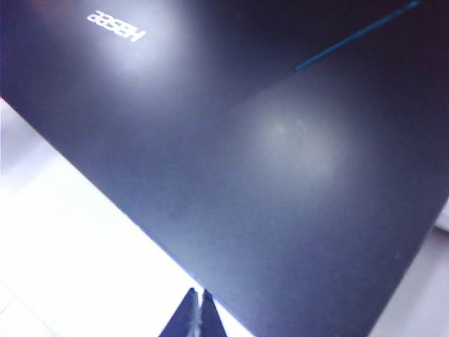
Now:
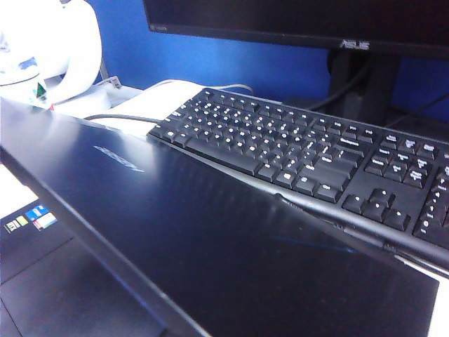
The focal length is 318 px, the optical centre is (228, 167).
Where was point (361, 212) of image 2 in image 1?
out of view
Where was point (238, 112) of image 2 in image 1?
out of view
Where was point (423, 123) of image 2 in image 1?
out of view
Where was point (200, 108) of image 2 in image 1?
out of view
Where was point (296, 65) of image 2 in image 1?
out of view
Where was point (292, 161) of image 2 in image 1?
out of view
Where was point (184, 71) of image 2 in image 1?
out of view
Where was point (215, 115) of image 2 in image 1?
out of view
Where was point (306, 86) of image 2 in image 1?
out of view
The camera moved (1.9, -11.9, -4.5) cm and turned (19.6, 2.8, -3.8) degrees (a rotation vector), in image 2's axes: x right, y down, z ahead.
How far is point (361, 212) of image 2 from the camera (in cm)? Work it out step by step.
Same point in image 1: out of view, so can't triangulate
Estimated depth ≈ 30.7 cm
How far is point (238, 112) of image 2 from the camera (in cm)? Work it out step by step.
Same point in image 1: out of view, so can't triangulate
Estimated depth ≈ 46.7 cm
